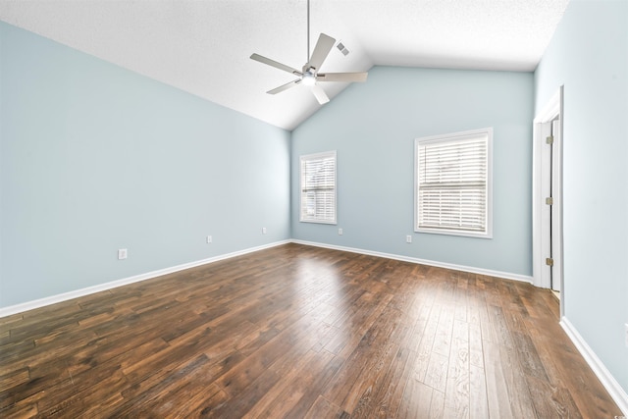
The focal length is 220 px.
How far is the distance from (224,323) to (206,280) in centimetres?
126

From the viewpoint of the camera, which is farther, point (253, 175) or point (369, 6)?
point (253, 175)

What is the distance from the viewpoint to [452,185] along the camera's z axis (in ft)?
11.5

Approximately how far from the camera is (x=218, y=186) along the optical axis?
403 cm

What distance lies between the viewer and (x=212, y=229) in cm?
396

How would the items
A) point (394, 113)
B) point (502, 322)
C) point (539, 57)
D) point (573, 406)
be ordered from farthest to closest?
1. point (394, 113)
2. point (539, 57)
3. point (502, 322)
4. point (573, 406)

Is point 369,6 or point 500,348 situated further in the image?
point 369,6

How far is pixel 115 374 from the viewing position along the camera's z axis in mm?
1425

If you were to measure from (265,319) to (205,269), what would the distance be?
1.94 meters

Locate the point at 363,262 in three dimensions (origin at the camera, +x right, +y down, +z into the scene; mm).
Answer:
(851, 910, 3828)

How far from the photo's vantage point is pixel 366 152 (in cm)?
432

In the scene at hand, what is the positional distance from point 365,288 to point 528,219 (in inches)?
94.3

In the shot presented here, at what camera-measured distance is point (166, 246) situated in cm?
335

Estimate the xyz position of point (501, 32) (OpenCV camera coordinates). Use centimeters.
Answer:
(201, -189, 239)

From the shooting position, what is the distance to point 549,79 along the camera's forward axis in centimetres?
235

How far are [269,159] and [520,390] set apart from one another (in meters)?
4.82

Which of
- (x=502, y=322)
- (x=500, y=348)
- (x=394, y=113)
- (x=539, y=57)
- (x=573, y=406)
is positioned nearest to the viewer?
(x=573, y=406)

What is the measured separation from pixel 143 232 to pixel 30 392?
2.10 meters

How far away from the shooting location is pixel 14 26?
218 cm

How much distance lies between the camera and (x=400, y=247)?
13.0 ft

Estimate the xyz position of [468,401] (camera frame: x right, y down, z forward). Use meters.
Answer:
(0.84, 1.05, 1.22)

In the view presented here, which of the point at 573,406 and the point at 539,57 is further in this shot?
the point at 539,57

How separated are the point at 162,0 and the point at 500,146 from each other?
4.45m
